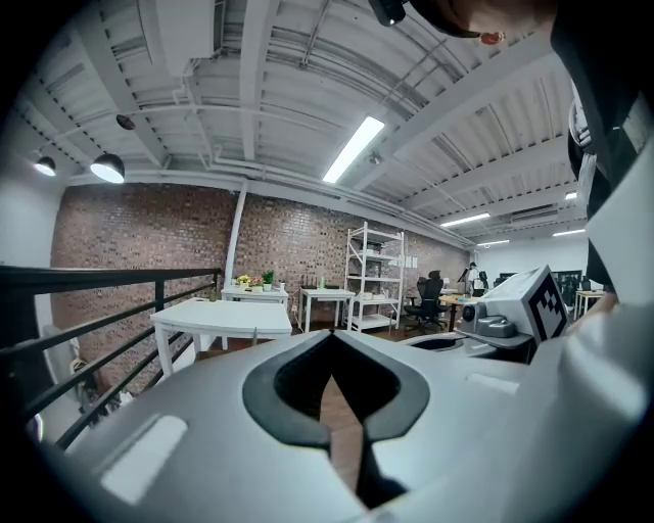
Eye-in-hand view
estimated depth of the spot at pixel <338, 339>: 9 cm
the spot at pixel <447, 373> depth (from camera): 4 cm
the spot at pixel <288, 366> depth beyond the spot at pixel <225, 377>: 2 cm
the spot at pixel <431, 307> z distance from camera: 240 cm
